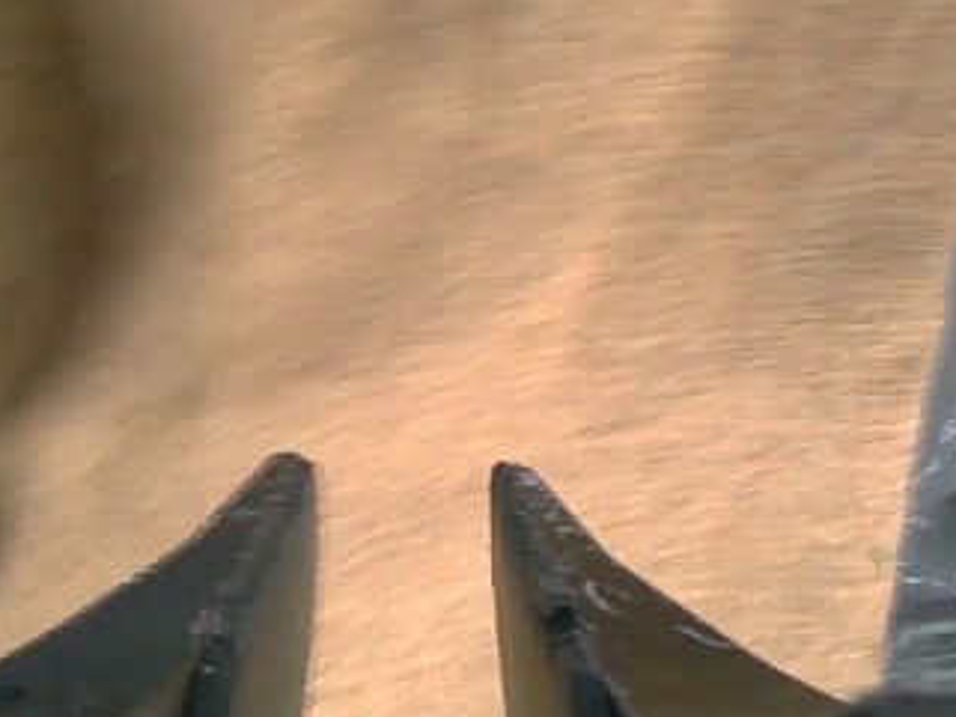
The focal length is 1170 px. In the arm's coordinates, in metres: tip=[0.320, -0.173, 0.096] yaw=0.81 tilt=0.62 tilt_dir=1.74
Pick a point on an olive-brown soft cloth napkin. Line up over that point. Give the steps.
Olive-brown soft cloth napkin: at (451, 93)
Where the gripper would land: (237, 282)
Offset right in the image ≈ 0.043 m
Offset up in the image ≈ 0.033 m
Image right, in the arm's axes = (cos(yaw), sin(yaw)) = (cos(0.81), sin(0.81)) = (0.689, 0.724)
Image up, in the arm's axes = (-sin(yaw), cos(yaw)) = (-0.724, 0.689)
Move = offset right * image right + offset up * image up = 0.043 * (0.689, 0.724) + 0.033 * (-0.724, 0.689) = (0.006, 0.054) m
Target = tip + move = (0.320, -0.173) + (0.006, 0.054) = (0.326, -0.119) m
Length of the move = sqrt(0.006^2 + 0.054^2) = 0.054 m
Lined up before the move (within 0.02 m)? 0.054 >= 0.02, so no
